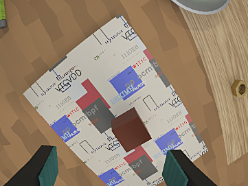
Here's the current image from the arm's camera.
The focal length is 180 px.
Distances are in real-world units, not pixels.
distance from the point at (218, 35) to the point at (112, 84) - 0.132 metres
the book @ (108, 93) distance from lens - 0.176 metres
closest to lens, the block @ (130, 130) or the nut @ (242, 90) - the block
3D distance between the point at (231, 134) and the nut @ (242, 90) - 0.061 metres
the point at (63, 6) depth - 0.162 metres
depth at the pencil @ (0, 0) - 0.144 metres
